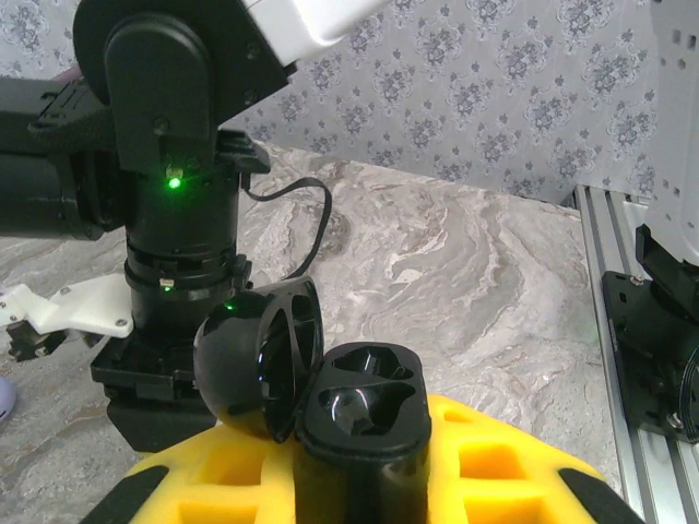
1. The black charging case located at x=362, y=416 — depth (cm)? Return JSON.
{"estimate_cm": 7.2}
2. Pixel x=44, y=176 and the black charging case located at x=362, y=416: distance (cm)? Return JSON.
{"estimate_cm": 18.8}
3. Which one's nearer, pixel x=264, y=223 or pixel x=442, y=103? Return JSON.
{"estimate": "pixel x=264, y=223"}
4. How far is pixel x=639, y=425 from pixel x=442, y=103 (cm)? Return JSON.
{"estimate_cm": 49.4}
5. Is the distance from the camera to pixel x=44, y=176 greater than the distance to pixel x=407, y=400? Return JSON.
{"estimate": true}
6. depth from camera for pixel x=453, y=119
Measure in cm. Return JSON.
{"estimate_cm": 66.2}
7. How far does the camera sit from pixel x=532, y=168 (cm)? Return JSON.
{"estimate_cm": 67.3}
